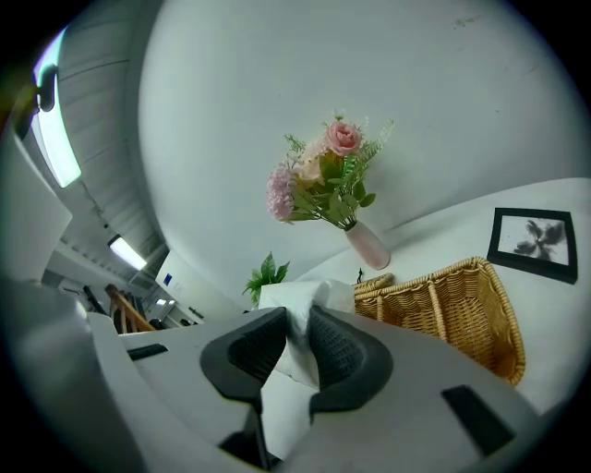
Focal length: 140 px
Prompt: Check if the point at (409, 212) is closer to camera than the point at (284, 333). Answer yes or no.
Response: no

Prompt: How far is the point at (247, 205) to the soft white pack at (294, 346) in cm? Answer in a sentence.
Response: The distance of the point at (247, 205) from the soft white pack at (294, 346) is about 52.8 cm.

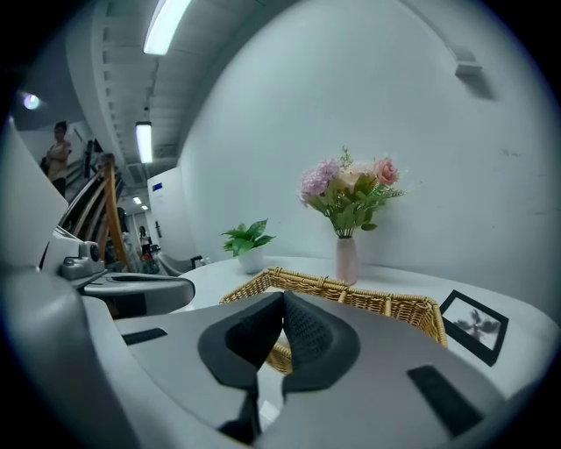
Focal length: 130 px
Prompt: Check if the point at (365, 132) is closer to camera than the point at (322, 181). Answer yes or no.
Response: no

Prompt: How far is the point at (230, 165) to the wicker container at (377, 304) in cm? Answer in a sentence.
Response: The distance of the point at (230, 165) from the wicker container at (377, 304) is about 94.2 cm.

